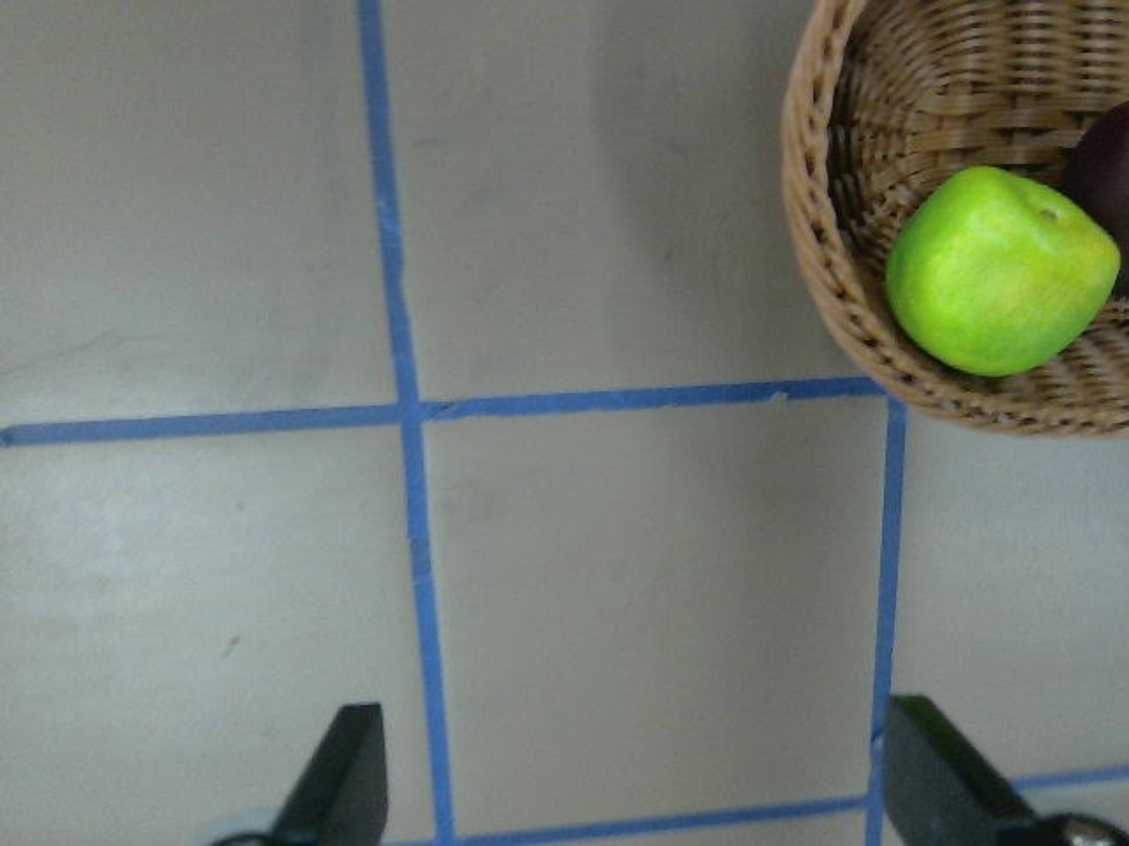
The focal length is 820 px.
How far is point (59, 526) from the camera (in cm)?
37.4
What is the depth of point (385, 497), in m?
0.387
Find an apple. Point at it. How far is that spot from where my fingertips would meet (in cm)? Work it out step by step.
Where the fingertips would meet: pixel (628, 718), depth ≈ 16.0 cm
Apple: pixel (1001, 272), depth ≈ 31.7 cm
Ahead = object depth − fingertip depth = 31.7 − 16.0 = 15.7 cm
Right of the fingertips ≈ 15.6 cm
Down from the fingertips ≈ -11.6 cm
Total distance = √(ahead² + right² + down²) = √(15.7² + 15.6² + (-11.6)²) = 25.0 cm
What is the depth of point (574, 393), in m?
0.385
